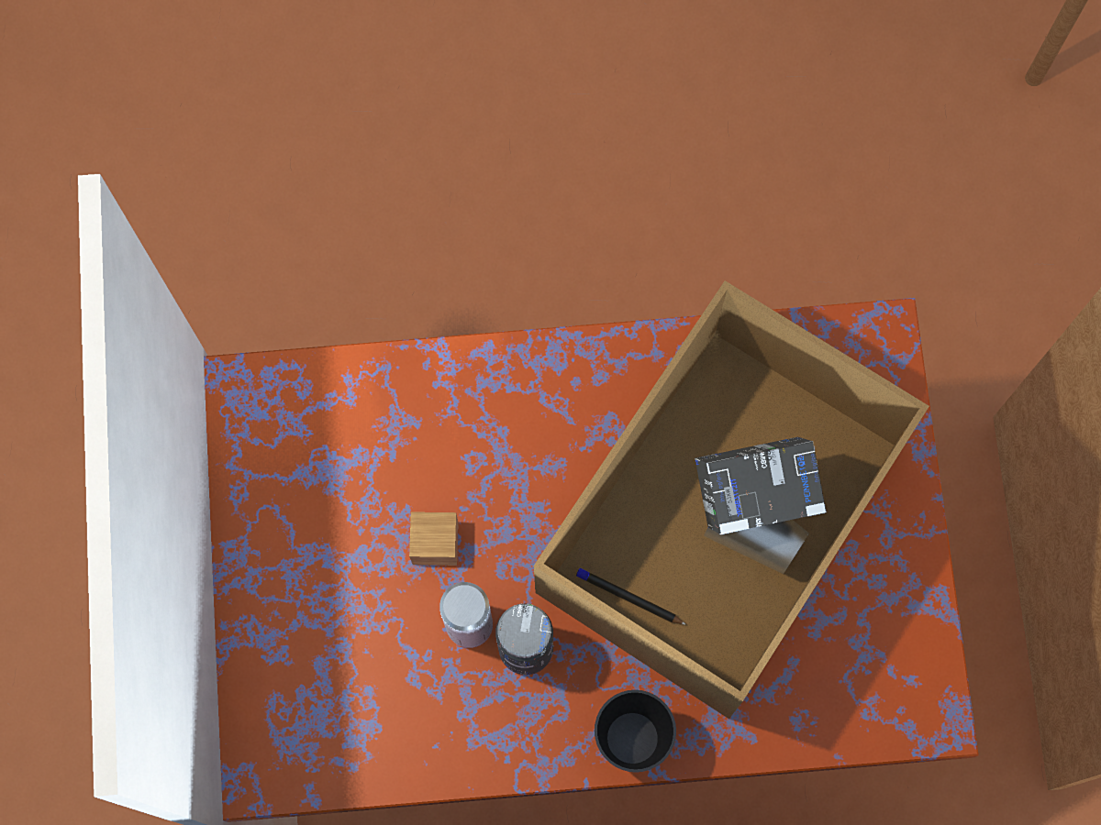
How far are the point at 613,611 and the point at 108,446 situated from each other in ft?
1.951

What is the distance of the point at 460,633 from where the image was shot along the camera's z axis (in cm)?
215.0

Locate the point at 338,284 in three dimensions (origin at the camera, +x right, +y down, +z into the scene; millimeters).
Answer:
(-327, -197, 3072)

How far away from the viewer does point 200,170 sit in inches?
122.88

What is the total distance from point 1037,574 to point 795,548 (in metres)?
0.754

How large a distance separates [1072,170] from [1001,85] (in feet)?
0.577

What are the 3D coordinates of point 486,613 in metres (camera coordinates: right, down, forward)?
(-0.068, 0.215, 2.130)

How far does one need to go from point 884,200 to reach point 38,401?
1.338m

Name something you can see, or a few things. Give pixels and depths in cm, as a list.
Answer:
- jar (525, 639): 211.5 cm
- pen (628, 596): 225.4 cm

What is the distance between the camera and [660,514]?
2288 mm

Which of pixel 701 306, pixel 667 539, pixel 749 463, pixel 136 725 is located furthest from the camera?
pixel 701 306

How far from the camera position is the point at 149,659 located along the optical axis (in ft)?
6.091

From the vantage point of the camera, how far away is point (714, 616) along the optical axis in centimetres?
225.8

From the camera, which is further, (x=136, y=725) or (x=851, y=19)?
(x=851, y=19)

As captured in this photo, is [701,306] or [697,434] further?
[701,306]

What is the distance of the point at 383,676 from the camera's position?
224.5 cm

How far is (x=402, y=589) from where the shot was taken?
2.270 metres

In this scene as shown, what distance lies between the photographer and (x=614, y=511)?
2289 millimetres
